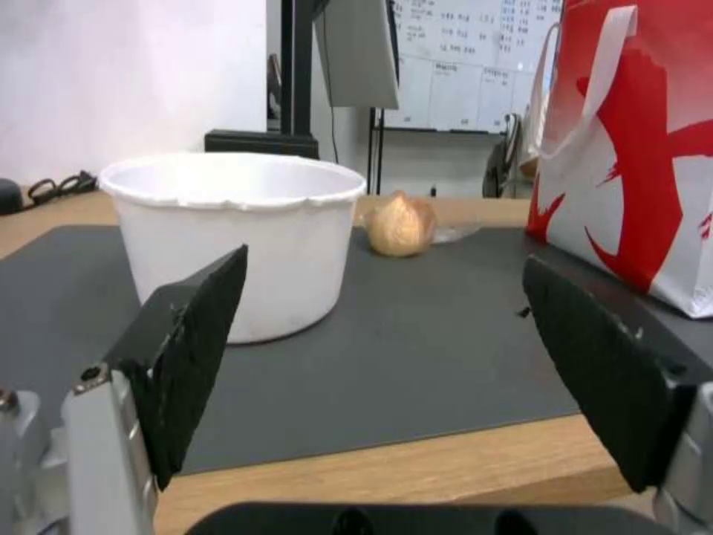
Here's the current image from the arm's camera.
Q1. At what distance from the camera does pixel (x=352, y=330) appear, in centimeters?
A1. 32.3

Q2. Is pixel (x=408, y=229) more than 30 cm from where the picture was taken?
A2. Yes

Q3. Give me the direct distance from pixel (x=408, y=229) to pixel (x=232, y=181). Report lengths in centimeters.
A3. 22.3

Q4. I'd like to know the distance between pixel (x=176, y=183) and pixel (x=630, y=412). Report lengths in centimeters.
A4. 41.1

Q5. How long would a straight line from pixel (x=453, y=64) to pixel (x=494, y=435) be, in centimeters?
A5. 301.1

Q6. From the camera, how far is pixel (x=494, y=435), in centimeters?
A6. 23.2

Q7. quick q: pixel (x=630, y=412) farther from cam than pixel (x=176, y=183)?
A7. No

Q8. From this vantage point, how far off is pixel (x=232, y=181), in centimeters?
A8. 42.8

